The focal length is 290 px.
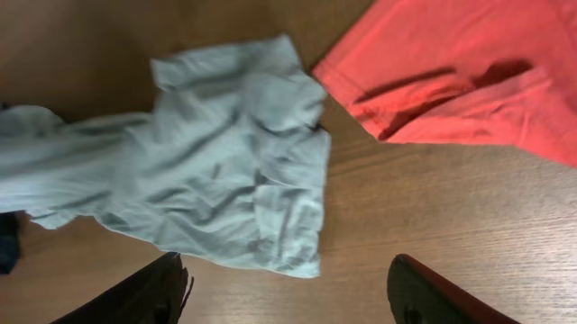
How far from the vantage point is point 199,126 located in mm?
282

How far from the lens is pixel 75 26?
0.350m

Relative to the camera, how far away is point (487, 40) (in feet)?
0.677

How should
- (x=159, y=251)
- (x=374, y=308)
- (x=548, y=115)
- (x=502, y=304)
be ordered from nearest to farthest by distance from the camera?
(x=548, y=115), (x=502, y=304), (x=374, y=308), (x=159, y=251)

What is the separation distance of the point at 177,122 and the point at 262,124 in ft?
0.292

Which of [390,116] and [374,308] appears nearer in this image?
[390,116]

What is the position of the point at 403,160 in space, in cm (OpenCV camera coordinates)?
(9.8, 0.0, 24.5)

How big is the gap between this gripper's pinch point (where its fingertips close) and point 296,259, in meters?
0.192

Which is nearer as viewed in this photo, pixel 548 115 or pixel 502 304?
pixel 548 115

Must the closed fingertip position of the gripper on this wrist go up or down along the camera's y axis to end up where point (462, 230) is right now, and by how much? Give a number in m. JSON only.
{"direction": "down", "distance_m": 0.023}

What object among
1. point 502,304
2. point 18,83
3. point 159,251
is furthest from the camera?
point 18,83

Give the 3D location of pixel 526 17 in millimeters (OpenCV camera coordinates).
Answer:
(163, -97, 196)

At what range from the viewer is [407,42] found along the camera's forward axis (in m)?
0.225

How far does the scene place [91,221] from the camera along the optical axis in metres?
0.411

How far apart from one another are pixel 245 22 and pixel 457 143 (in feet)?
0.694

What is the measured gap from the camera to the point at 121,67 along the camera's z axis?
13.25 inches

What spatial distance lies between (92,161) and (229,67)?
7.62 inches

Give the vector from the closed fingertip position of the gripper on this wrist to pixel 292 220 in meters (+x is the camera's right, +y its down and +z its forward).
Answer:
(0.006, 0.020, 0.173)

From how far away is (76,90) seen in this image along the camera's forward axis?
37.1cm

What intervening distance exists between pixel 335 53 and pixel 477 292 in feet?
0.768

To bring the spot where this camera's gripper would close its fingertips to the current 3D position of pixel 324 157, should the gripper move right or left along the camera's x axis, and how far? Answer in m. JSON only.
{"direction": "right", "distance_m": 0.034}

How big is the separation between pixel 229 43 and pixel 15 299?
2.058ft

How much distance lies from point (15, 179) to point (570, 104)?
526mm

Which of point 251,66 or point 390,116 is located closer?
point 390,116

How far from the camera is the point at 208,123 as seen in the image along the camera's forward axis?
281 millimetres

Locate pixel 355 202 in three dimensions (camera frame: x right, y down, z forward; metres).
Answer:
(0.064, 0.038, 0.267)

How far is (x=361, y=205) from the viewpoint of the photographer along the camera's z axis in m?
0.265
